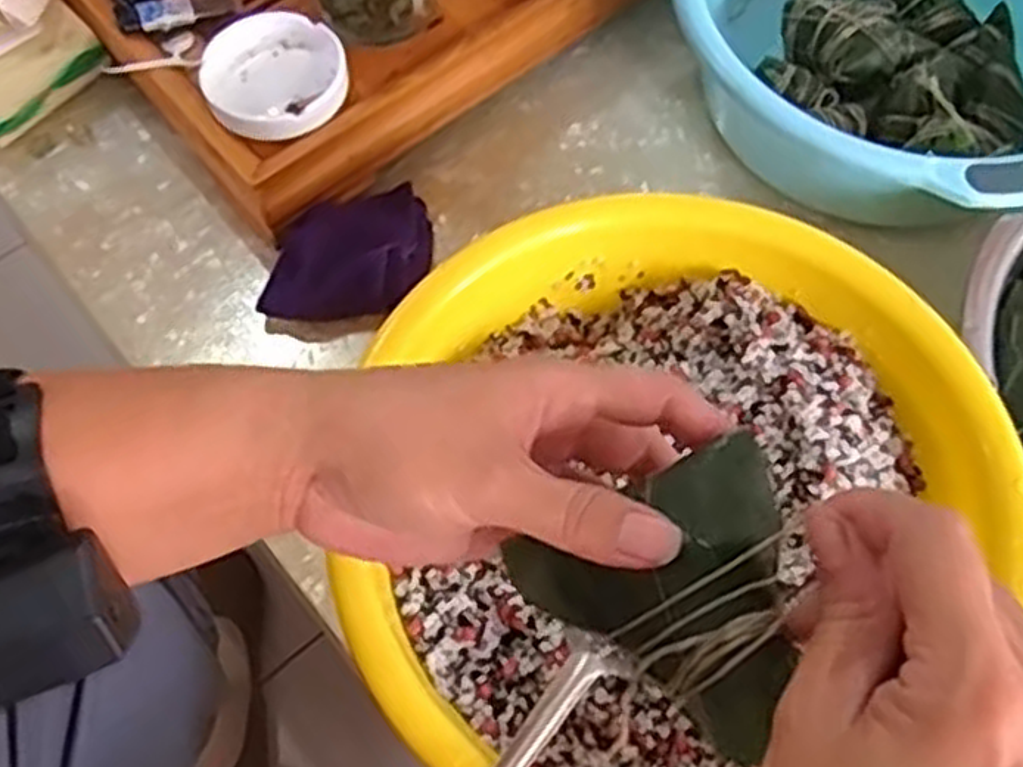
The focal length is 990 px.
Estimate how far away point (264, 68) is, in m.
0.60
